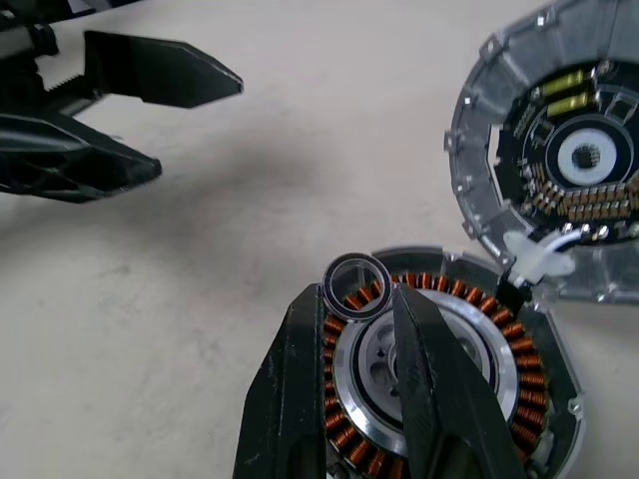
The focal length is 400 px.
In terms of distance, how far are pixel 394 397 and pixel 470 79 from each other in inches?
3.82

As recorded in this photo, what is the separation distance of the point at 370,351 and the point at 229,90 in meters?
0.123

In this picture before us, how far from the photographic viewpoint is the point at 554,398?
0.110 meters

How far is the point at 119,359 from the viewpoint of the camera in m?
0.159

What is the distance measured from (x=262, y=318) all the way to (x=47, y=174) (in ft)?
0.302

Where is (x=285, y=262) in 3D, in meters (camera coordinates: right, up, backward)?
(-0.013, -0.012, -0.181)

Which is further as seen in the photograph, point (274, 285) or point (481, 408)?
point (274, 285)

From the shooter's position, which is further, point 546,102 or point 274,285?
point 274,285

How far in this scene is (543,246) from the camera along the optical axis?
0.378ft

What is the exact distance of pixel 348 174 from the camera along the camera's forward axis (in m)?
0.216

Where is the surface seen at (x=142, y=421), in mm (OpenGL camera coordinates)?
(-61, -66, -140)

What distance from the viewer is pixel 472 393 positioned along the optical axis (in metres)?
0.066

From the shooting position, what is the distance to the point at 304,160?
0.231 m

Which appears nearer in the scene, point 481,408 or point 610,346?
point 481,408

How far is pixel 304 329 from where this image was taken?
0.079 metres

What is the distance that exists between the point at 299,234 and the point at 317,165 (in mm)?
52

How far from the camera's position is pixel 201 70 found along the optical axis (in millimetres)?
169

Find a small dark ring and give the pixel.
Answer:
(339, 267)
